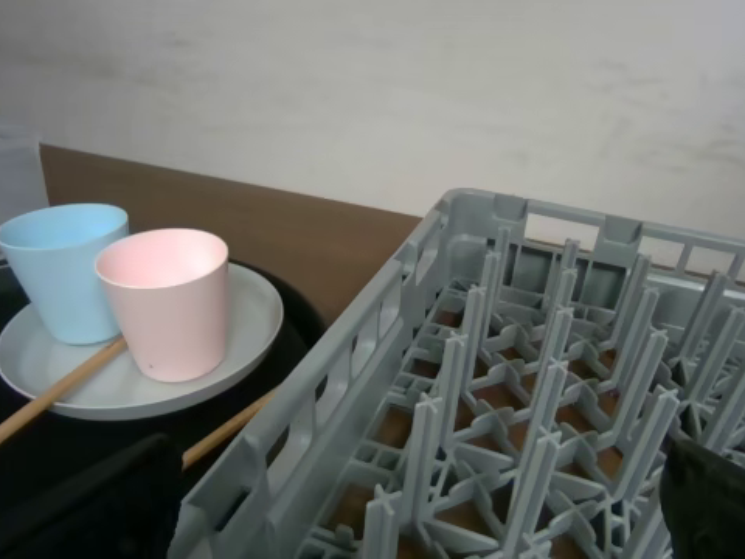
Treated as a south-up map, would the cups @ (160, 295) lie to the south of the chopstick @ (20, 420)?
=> yes
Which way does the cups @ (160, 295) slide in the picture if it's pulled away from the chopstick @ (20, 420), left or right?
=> right
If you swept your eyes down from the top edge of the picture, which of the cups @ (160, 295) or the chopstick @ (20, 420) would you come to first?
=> the cups
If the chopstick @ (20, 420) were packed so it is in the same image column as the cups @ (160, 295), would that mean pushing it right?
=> yes
